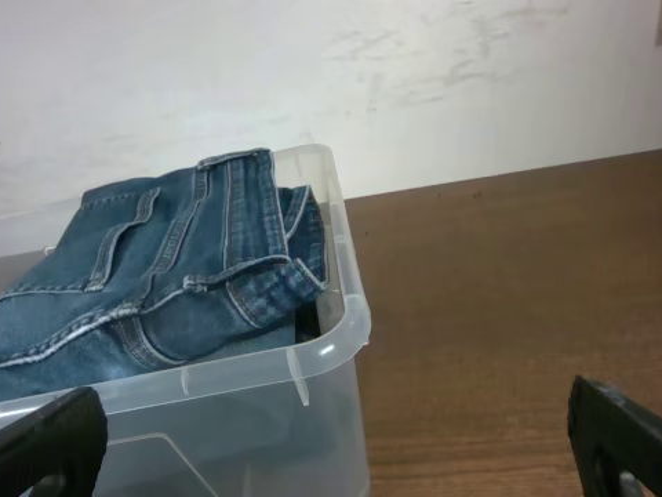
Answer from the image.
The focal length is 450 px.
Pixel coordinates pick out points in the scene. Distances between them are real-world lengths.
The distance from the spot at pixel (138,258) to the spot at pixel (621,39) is 574mm.
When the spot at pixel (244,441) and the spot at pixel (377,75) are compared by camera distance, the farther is the spot at pixel (377,75).
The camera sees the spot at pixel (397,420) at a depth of 302mm.
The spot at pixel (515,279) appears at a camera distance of 410mm.
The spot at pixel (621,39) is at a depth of 522mm.
